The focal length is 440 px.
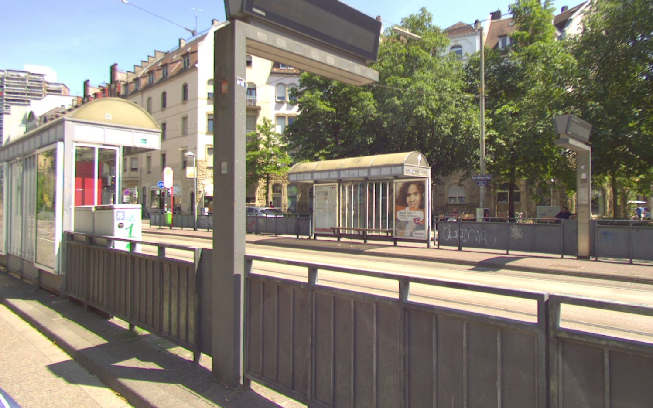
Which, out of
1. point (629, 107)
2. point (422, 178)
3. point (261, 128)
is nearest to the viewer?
point (422, 178)

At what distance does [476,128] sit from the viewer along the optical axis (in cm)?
2223

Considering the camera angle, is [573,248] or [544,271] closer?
[544,271]

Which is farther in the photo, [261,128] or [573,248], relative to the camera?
[261,128]

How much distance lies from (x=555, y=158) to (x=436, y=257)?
17806mm

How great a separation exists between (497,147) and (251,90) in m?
27.5

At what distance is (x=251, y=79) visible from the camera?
133 inches

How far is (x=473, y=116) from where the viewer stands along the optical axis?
74.1ft

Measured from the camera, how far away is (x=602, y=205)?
39.6 metres

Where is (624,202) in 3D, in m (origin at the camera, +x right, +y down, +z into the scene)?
(28.45, -0.11, 39.84)

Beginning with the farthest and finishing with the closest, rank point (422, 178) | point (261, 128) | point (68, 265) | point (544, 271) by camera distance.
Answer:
point (261, 128) → point (422, 178) → point (544, 271) → point (68, 265)

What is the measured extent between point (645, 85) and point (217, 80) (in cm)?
1945

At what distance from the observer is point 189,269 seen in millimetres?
10493

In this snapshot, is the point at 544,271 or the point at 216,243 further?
the point at 216,243

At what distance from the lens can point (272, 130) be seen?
45986 mm

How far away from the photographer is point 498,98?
1003 inches

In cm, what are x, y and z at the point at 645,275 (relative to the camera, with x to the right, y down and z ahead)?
(597, 131, 782)

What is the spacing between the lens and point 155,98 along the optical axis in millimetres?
51734

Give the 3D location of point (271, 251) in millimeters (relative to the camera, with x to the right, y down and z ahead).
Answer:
(-1862, 1558, 14959)

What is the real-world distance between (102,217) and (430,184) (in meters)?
9.78

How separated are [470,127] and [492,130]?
6.92ft

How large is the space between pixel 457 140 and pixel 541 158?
4899 mm

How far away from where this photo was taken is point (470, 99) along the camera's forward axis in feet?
72.9
